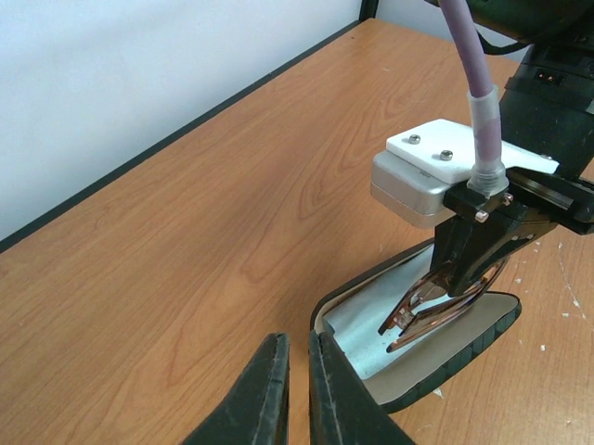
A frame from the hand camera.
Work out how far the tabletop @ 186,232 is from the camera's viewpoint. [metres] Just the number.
0.36
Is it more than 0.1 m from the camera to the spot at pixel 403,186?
Yes
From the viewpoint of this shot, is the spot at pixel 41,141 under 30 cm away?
No
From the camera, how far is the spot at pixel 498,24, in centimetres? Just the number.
16
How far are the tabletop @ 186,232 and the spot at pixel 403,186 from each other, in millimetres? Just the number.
252
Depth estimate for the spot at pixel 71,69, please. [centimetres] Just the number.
35
